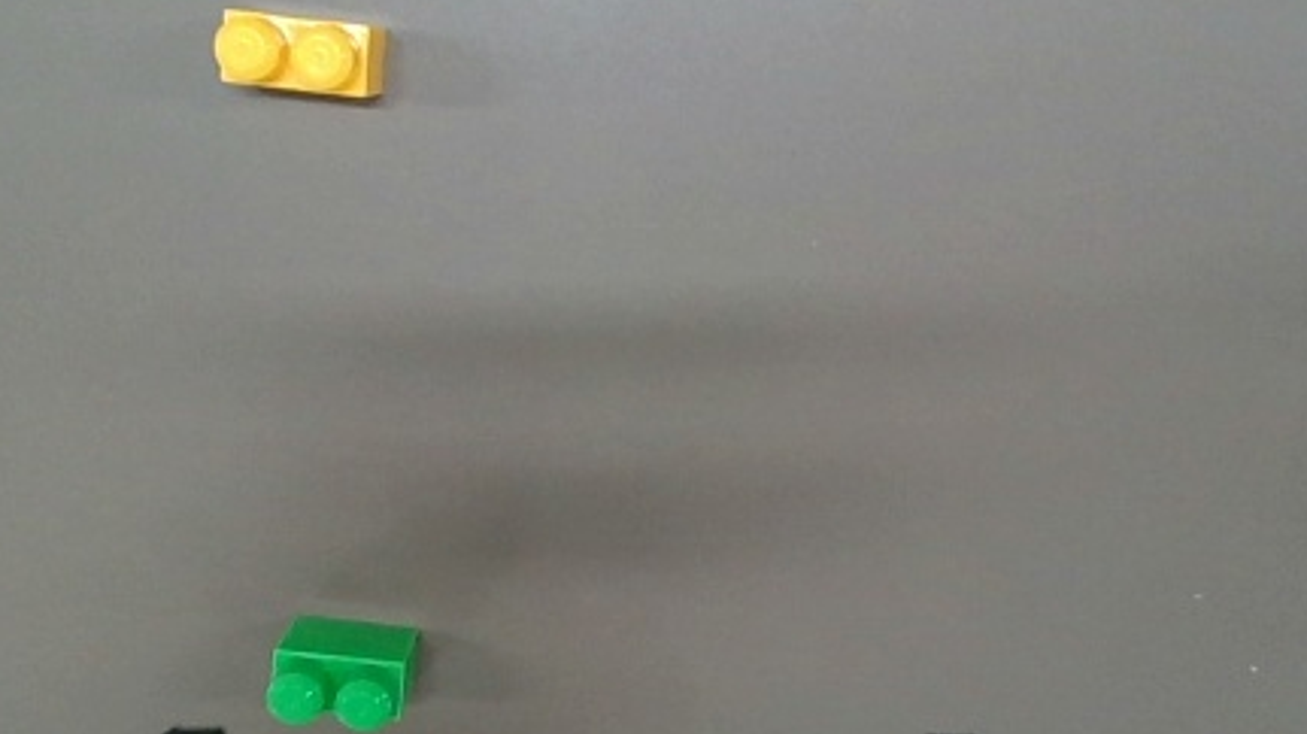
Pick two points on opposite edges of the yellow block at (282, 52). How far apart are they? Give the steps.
Real size ≈ 7.1 cm
Opposite edges: (213, 44), (384, 65)
Apparent size = √((384 − 213)² + (65 − 44)²) = 172 px
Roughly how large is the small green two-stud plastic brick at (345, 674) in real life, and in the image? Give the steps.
Real size ≈ 6.6 cm
Opposite edges: (273, 667), (412, 682)
Apparent size = √((412 − 273)² + (682 − 667)²) = 140 px
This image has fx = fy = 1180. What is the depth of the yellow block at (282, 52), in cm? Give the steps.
Distance from the camera = focal length × real size ÷ apparent size = 1180 × 7.1 ÷ 172 = 48.7 cm
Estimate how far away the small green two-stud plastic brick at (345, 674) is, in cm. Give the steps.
Distance from the camera = focal length × real size ÷ apparent size = 1180 × 6.6 ÷ 140 = 55.6 cm
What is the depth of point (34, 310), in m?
0.556
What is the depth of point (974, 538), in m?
0.593
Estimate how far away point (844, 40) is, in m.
0.543
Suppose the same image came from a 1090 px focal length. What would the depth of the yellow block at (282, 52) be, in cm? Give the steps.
Distance from the camera = focal length × real size ÷ apparent size = 1090 × 7.1 ÷ 172 = 45.0 cm
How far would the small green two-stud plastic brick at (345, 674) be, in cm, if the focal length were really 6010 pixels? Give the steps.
Distance from the camera = focal length × real size ÷ apparent size = 6010 × 6.6 ÷ 140 = 283.3 cm
